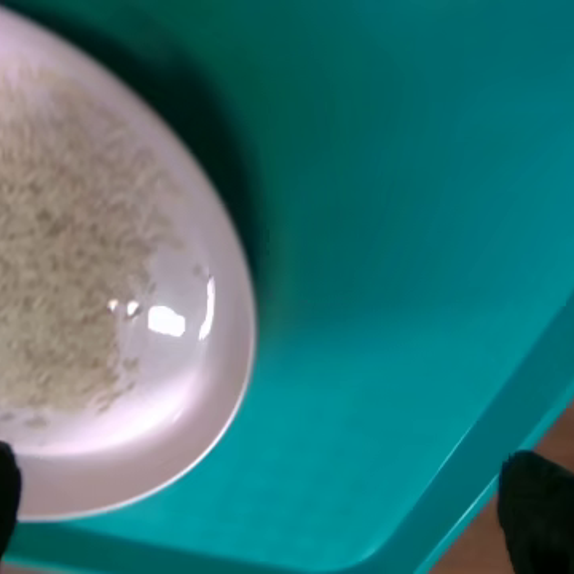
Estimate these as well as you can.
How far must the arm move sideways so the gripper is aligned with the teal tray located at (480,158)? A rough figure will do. 7 centimetres right
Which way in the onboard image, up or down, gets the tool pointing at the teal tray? Up
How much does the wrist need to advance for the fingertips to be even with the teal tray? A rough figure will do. About 9 centimetres
